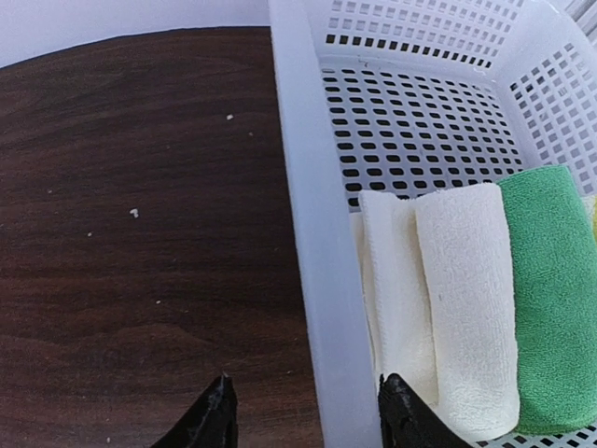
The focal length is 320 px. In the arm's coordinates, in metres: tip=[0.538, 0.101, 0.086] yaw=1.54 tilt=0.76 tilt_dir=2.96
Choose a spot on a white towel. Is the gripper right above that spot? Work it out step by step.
White towel: at (461, 221)
Where the gripper would land: (308, 391)
Offset right in the image ~ 0.078 m
Offset up in the image ~ 0.066 m
Image right, in the arm's axes = (cos(yaw), sin(yaw)) = (cos(1.54), sin(1.54)) = (0.031, 1.000)
Image up, in the arm's axes = (-sin(yaw), cos(yaw)) = (-1.000, 0.031)
Move = offset right * image right + offset up * image up = 0.078 * (0.031, 1.000) + 0.066 * (-1.000, 0.031) = (-0.064, 0.080) m
Target = tip + move = (0.538, 0.101) + (-0.064, 0.080) = (0.474, 0.181) m
Length of the move = sqrt((-0.064)**2 + 0.080**2) = 0.102 m
Lined up (within 0.02 m)? 0.102 >= 0.02, so no
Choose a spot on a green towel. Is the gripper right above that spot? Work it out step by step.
Green towel: at (554, 249)
Where the gripper would land: (308, 391)
Offset right in the image ~ 0.138 m
Offset up in the image ~ 0.049 m
Image right, in the arm's axes = (cos(yaw), sin(yaw)) = (cos(1.54), sin(1.54)) = (0.031, 1.000)
Image up, in the arm's axes = (-sin(yaw), cos(yaw)) = (-1.000, 0.031)
Move = offset right * image right + offset up * image up = 0.138 * (0.031, 1.000) + 0.049 * (-1.000, 0.031) = (-0.045, 0.140) m
Target = tip + move = (0.538, 0.101) + (-0.045, 0.140) = (0.493, 0.241) m
Length of the move = sqrt((-0.045)**2 + 0.140**2) = 0.147 m
Lined up (within 0.02 m)? 0.147 >= 0.02, so no
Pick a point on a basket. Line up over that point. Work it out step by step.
Basket: at (411, 98)
Where the gripper would land: (308, 391)
Offset right in the image ~ 0.097 m
Offset up in the image ~ 0.189 m
Image right, in the arm's axes = (cos(yaw), sin(yaw)) = (cos(1.54), sin(1.54)) = (0.031, 1.000)
Image up, in the arm's axes = (-sin(yaw), cos(yaw)) = (-1.000, 0.031)
Move = offset right * image right + offset up * image up = 0.097 * (0.031, 1.000) + 0.189 * (-1.000, 0.031) = (-0.186, 0.103) m
Target = tip + move = (0.538, 0.101) + (-0.186, 0.103) = (0.352, 0.204) m
Length of the move = sqrt((-0.186)**2 + 0.103**2) = 0.213 m
Already lined up (within 0.02 m)? 0.213 >= 0.02, so no
